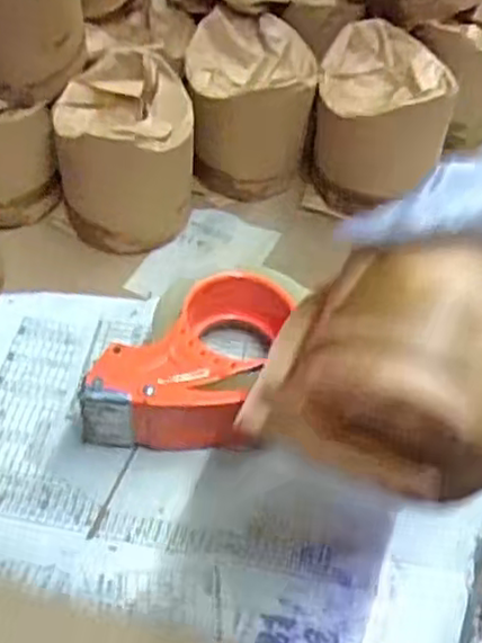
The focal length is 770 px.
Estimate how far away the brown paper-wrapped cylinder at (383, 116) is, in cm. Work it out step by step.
Endpoints: (378, 18), (378, 205)
Actual span ≈ 15.1 cm
Apparent span = 205 - 18 = 187 px
Depth = focal length × actual span / apparent span = 770 × 15.1 / 187 = 62.2 cm
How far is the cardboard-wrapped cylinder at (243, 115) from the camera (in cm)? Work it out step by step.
Endpoints: (250, 15), (250, 201)
Actual span ≈ 15.3 cm
Apparent span = 201 - 15 = 186 px
Depth = focal length × actual span / apparent span = 770 × 15.3 / 186 = 63.3 cm
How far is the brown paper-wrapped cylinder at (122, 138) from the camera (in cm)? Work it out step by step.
Endpoints: (122, 48), (122, 254)
Actual span ≈ 16.2 cm
Apparent span = 254 - 48 = 206 px
Depth = focal length × actual span / apparent span = 770 × 16.2 / 206 = 60.6 cm
